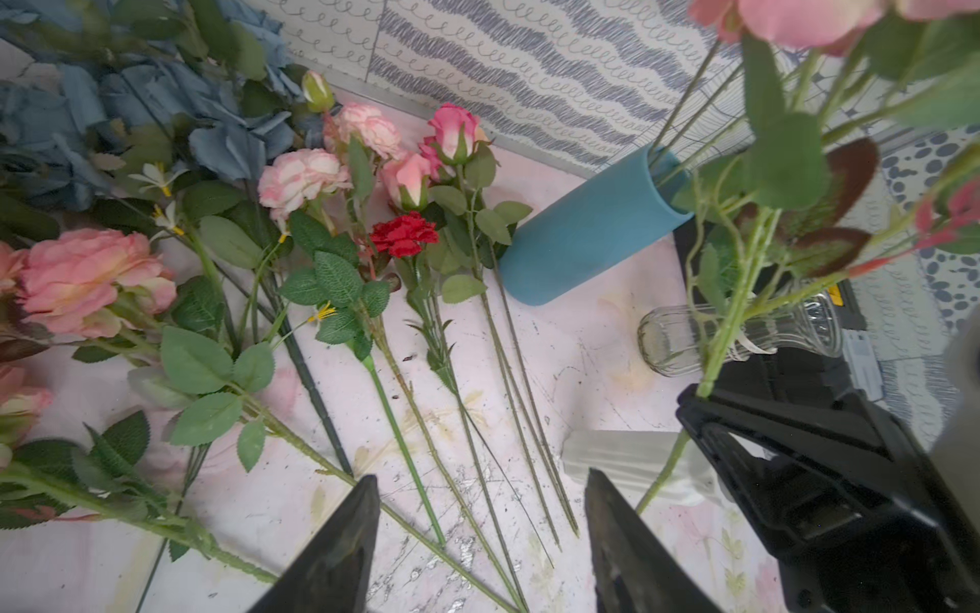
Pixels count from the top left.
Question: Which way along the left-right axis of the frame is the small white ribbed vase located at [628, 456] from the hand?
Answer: right

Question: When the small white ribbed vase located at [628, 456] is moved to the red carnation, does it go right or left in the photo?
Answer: left

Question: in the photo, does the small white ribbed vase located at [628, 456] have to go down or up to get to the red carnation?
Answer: up

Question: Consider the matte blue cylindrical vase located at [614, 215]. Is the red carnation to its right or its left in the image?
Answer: left

